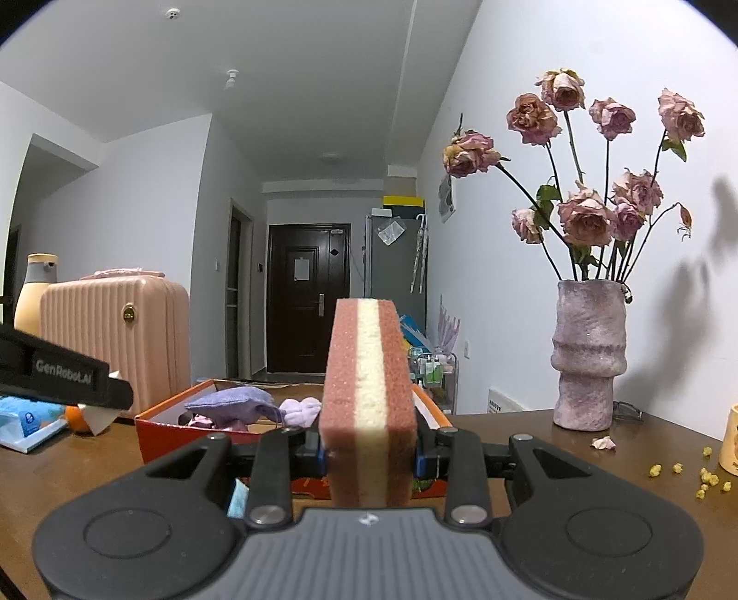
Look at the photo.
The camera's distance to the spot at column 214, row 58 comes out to 6 ft.
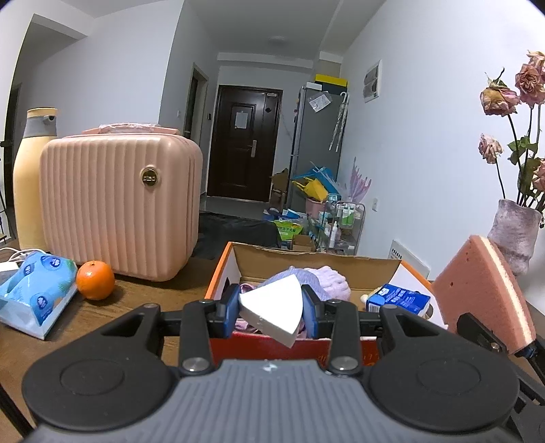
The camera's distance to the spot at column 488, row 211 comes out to 2 ft.
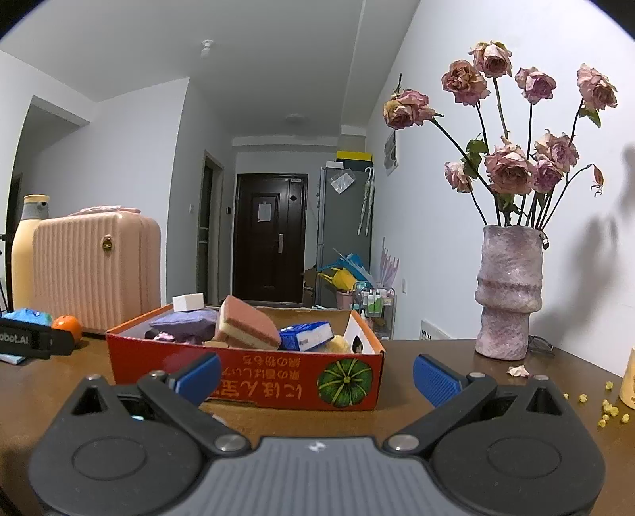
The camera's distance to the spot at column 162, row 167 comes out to 8 ft.
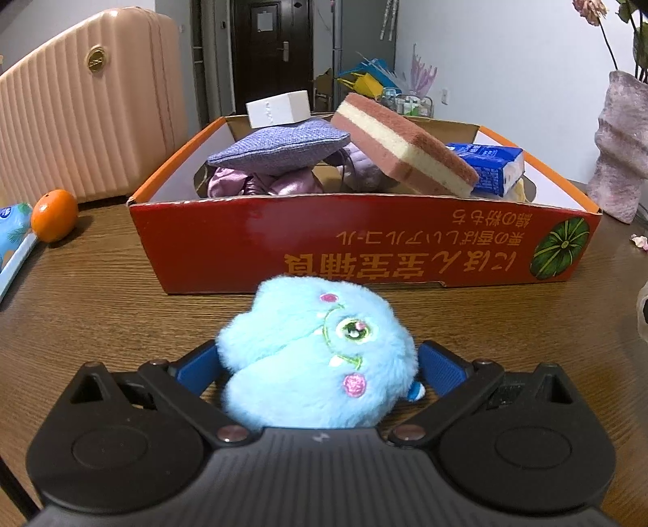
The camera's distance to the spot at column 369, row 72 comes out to 7 ft.
